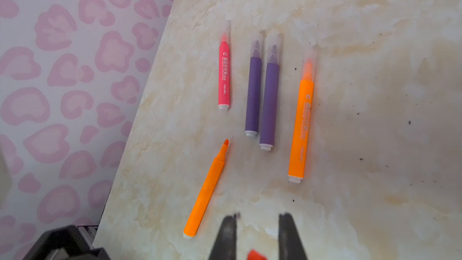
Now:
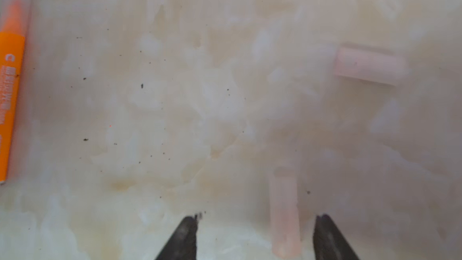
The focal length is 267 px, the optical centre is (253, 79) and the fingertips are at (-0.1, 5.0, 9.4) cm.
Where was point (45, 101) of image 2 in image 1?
[328, 127]
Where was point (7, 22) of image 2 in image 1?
[305, 73]
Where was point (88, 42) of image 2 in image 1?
[360, 87]
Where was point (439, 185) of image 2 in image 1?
out of view
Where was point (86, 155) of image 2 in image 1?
[362, 170]
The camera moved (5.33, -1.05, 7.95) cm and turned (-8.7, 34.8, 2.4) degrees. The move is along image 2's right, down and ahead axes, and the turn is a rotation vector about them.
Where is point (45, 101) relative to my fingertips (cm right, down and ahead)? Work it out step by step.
Match in image 1: (328, 127)
Lens distortion: small
Corrected for the turn = (328, 127) rotated by (8.7, -34.8, -2.4) degrees = (161, 86)
Shift in x = 161 - 45 = 116 px
Pixels from centre = 161 - 253 = -92 px
Depth = (focal length * move right - pixels from centre * move ahead) / shift = (267 * 5.33 - (-92) * 7.95) / 116 = (1423.11 - (-731.4)) / 116 = 2154.51 / 116 = 18.6 cm
Right of the camera: about -14.6 cm
Down from the camera: about 1.4 cm
Offset = (right, down, depth) - fingertips = (-14.6, 1.4, 18.6) - (-0.1, 5.0, 9.4) = (-14.5, -3.6, 9.2) cm
Between the fingers? no
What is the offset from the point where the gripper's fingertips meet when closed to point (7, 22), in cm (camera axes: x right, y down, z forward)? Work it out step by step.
Match in image 1: (305, 73)
Lens distortion: small
Corrected for the turn = (305, 73) rotated by (8.7, -34.8, -2.4) degrees = (133, 30)
Shift in x = 133 - 7 = 126 px
Pixels from centre = 133 - 253 = -120 px
Depth = (focal length * move right - pixels from centre * move ahead) / shift = (267 * 5.33 - (-120) * 7.95) / 126 = (1423.11 - (-954)) / 126 = 2377.11 / 126 = 18.9 cm
Right of the camera: about -17.5 cm
Down from the camera: about -3.8 cm
Offset = (right, down, depth) - fingertips = (-17.5, -3.8, 18.9) - (-0.1, 5.0, 9.4) = (-17.4, -8.8, 9.5) cm
Between the fingers? no
